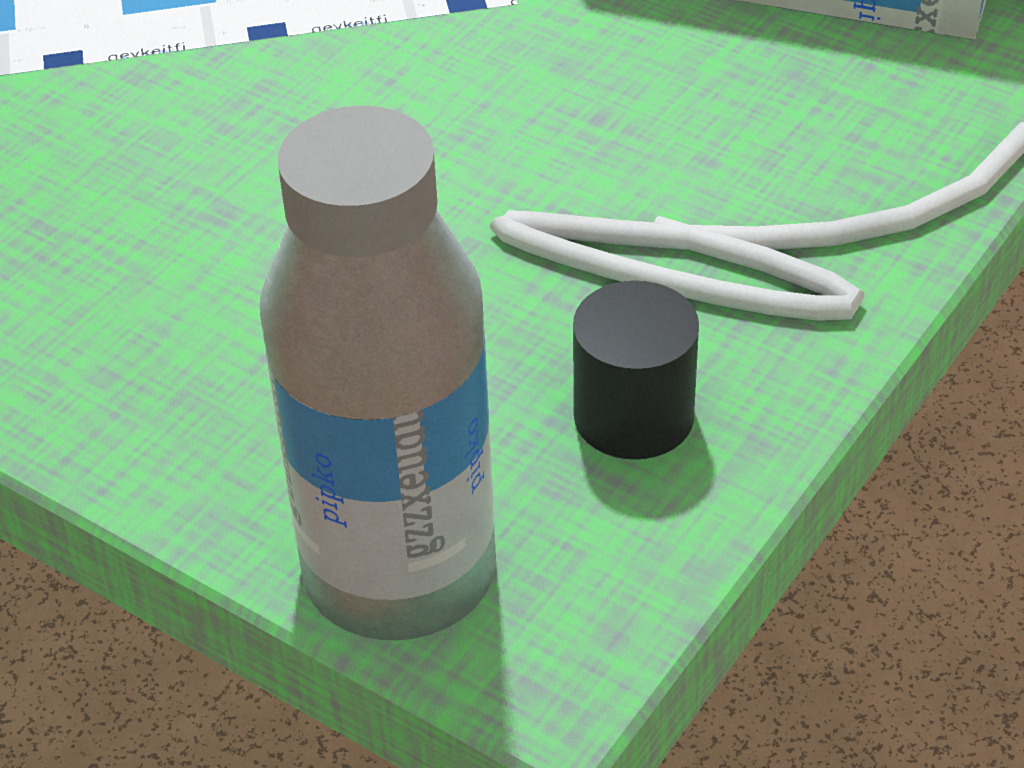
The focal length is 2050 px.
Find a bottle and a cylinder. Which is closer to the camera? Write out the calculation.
Bottle: at (379, 379), depth ≈ 40.4 cm
Cylinder: at (635, 369), depth ≈ 47.9 cm
Compare the depths: 40.4 < 47.9
Answer: bottle
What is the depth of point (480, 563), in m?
0.46
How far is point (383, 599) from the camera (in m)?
0.45
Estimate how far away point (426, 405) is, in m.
0.41
